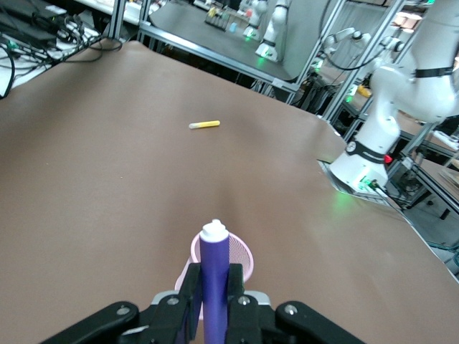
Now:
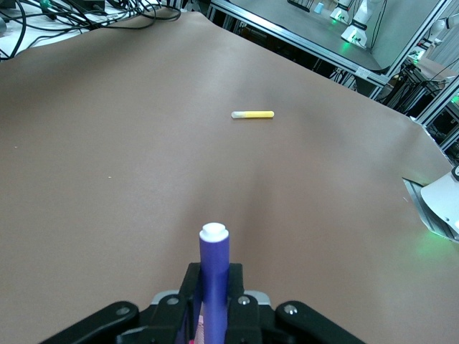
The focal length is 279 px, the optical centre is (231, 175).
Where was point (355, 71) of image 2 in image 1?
[271, 81]
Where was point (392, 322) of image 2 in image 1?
[320, 242]
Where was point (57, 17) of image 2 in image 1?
[21, 56]
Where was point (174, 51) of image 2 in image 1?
[128, 79]
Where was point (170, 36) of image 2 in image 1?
[119, 66]
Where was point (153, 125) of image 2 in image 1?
[135, 140]
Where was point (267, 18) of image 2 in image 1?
[191, 40]
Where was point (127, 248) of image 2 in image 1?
[150, 219]
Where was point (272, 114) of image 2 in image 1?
[218, 122]
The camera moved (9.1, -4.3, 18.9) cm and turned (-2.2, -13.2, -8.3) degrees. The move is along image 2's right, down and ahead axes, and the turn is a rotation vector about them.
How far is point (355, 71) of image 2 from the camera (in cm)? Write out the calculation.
Same point in image 1: (271, 81)
Lens distortion: small
With the camera's turn undone = (271, 81) rotated by (2.2, 13.2, 8.3) degrees = (357, 74)
Parallax in y = 74 - 71 = 3 px, too small to triangulate
Depth ≈ 179.2 cm
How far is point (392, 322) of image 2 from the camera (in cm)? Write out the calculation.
Same point in image 1: (320, 242)
Lens distortion: small
With the camera's turn undone = (320, 242) rotated by (2.2, 13.2, 8.3) degrees = (385, 255)
Parallax in y = 255 - 322 = -67 px
Pixels from centre = 255 - 175 = 80 px
Depth = (focal length * move down - pixels from centre * move ahead) / parallax = (279 * (-4.3) - 80 * 18.9) / (-67) = (-1199.7 - 1512) / (-67) = -2711.7 / (-67) = 40.5 cm
